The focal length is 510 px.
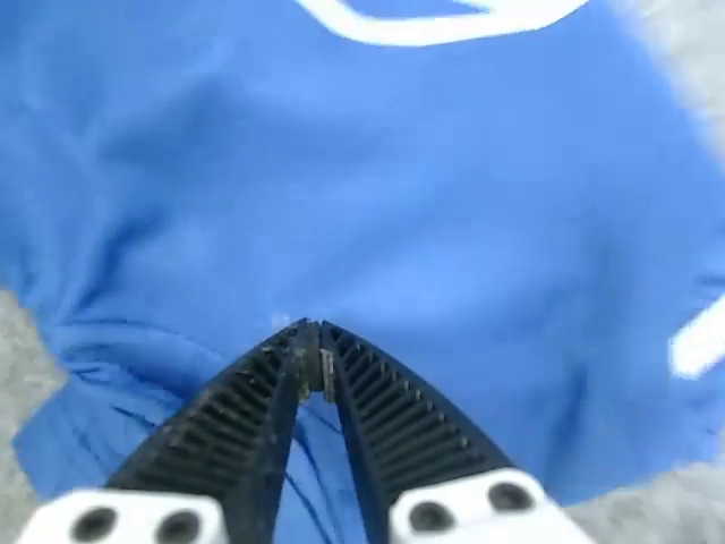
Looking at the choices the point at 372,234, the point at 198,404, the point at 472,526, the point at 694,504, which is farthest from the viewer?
the point at 694,504

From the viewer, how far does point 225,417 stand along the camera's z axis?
0.313 feet

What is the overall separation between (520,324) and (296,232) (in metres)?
0.07

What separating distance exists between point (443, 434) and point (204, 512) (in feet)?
0.14

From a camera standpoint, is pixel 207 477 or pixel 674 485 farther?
pixel 674 485

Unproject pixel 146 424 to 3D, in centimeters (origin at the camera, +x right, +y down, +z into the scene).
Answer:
(-5.8, 4.4, 14.3)

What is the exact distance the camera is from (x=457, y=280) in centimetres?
14.3

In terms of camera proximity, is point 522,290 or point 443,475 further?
point 522,290

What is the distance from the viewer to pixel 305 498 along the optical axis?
0.508 feet

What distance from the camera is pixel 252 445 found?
0.09 metres

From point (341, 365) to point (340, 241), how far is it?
40mm

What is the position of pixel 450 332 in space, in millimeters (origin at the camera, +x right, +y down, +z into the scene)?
(27, 19, 144)

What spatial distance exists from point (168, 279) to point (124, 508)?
0.08 metres

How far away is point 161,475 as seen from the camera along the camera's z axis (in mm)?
83

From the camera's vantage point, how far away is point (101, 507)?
7.3 centimetres

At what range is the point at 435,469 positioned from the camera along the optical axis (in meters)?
0.09

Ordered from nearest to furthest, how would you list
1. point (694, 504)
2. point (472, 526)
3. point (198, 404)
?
point (472, 526), point (198, 404), point (694, 504)

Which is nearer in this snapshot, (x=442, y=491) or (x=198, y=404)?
(x=442, y=491)

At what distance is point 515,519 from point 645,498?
13.3 cm

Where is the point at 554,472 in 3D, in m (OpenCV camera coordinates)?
(0.060, 0.062, 0.155)

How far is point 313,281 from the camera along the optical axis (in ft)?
0.47

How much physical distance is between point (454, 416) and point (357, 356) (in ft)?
0.10

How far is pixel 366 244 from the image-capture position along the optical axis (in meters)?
0.14
